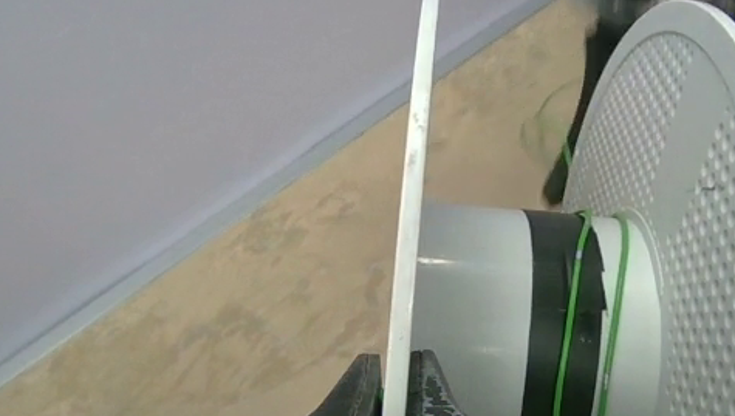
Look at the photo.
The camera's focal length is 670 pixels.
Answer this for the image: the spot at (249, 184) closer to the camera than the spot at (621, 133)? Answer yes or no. No.
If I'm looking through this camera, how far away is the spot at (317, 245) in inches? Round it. 26 inches.
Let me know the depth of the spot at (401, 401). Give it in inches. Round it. 4 inches.
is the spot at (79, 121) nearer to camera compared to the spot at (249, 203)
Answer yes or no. Yes.
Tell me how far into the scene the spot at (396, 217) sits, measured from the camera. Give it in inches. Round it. 27 inches.
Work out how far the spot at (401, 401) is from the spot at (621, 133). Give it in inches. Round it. 5 inches.
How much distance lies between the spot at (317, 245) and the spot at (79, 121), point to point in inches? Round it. 9 inches.
